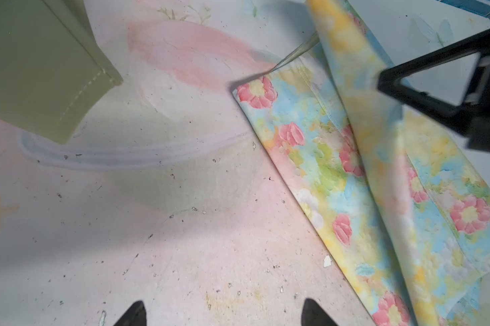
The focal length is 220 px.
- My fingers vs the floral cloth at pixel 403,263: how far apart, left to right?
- Should be 19.9 centimeters right.
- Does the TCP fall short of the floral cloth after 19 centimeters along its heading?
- no
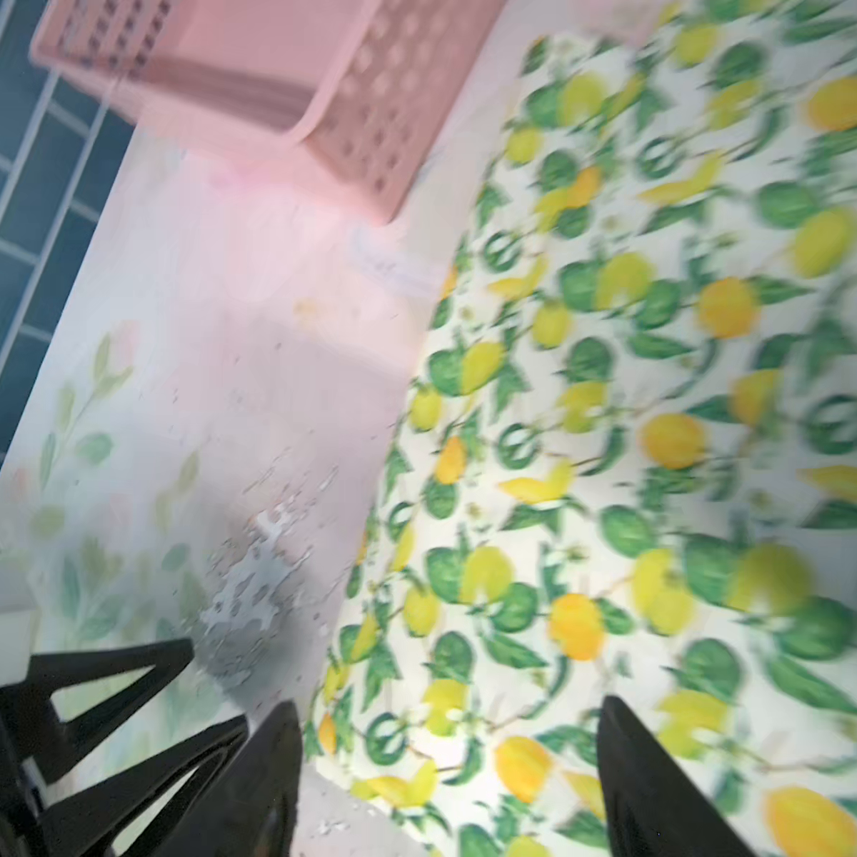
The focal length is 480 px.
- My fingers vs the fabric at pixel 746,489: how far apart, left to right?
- Should be 11.0 centimeters right.
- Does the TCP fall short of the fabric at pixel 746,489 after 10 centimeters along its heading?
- no
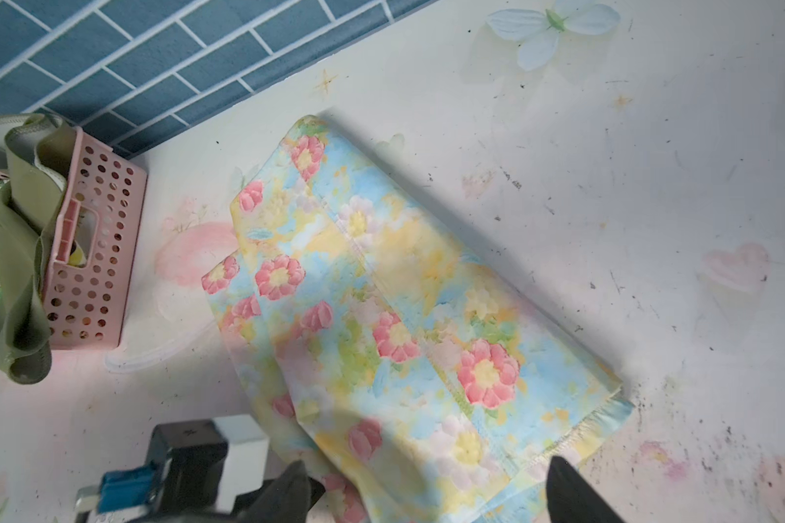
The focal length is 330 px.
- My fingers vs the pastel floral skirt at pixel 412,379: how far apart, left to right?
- Should be 0.5 centimeters left.
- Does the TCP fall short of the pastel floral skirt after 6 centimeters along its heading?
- yes
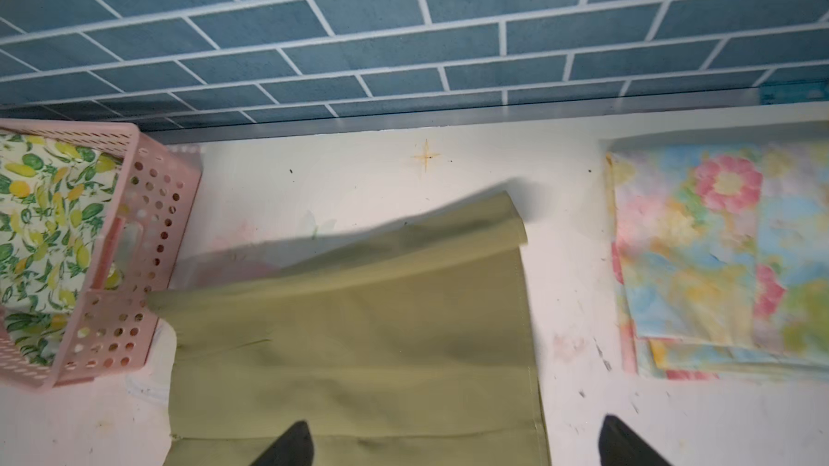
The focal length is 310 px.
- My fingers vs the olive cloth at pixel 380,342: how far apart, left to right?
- Should be 6.8 centimeters left.
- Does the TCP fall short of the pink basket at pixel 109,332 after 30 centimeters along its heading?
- no
